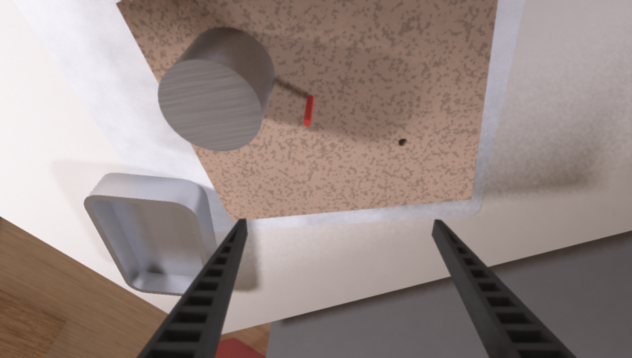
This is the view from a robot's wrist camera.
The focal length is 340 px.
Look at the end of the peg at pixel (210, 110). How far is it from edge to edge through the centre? 5.5 centimeters
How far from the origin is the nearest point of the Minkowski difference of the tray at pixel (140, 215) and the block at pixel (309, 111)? 5.9 centimeters
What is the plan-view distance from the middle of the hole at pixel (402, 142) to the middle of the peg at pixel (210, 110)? 12.4 centimeters
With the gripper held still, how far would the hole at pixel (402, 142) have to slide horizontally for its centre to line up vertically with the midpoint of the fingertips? 4.5 centimeters
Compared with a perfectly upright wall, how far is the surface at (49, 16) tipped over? 90°
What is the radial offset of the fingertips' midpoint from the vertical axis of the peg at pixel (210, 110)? 8.0 centimeters
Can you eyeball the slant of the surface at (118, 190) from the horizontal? 90°
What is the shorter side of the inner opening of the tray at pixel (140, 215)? 10.4 centimeters
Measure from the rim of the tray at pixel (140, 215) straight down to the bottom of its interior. 2.7 centimeters
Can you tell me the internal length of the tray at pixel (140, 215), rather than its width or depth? 17.4 centimeters
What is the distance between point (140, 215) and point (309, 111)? 29.6 centimeters
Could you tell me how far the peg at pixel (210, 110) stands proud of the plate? 4.6 centimeters
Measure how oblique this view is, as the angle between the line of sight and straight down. 42°
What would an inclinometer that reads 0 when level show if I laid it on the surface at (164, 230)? 0°
